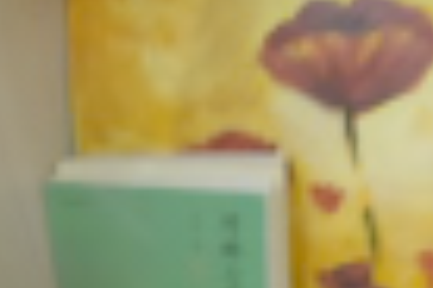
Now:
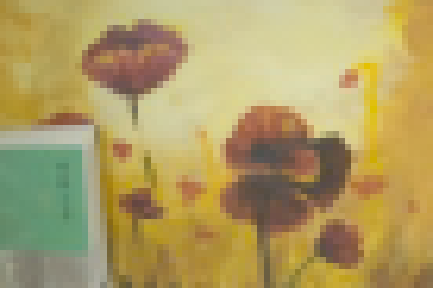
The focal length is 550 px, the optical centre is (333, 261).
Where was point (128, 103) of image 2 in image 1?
[342, 124]
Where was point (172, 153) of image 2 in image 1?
[411, 209]
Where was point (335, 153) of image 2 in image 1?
out of view
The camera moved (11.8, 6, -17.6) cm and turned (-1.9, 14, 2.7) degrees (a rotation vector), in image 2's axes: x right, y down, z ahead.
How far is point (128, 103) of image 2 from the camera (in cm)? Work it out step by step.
In image 1: (342, 124)
Lens distortion: too large to triangulate
Depth by eye ≈ 48.0 cm
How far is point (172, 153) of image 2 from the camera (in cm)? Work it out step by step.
In image 1: (411, 209)
Lens distortion: too large to triangulate
Depth by eye ≈ 49.9 cm
